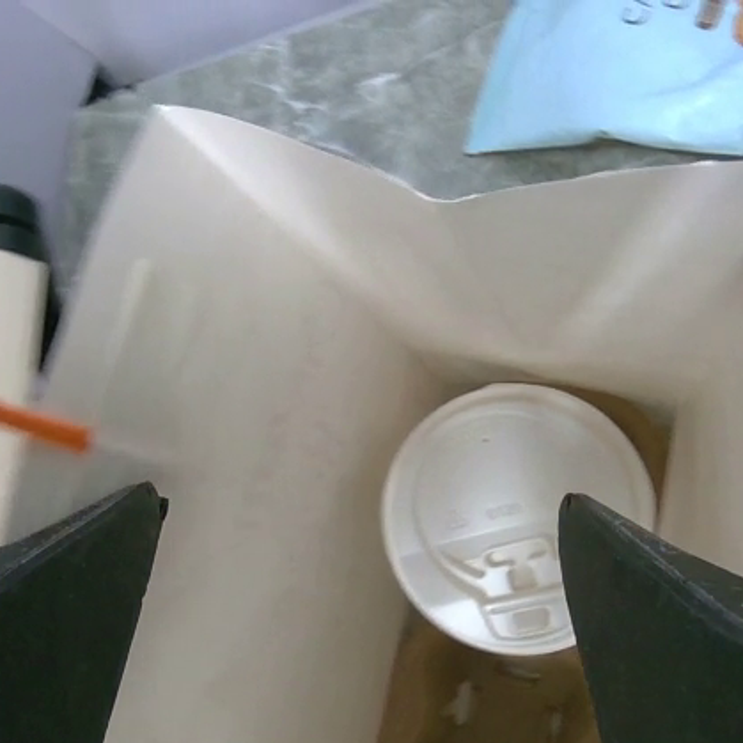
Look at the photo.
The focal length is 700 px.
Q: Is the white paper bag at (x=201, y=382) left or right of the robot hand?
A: left
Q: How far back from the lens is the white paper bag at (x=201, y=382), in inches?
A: 7.7
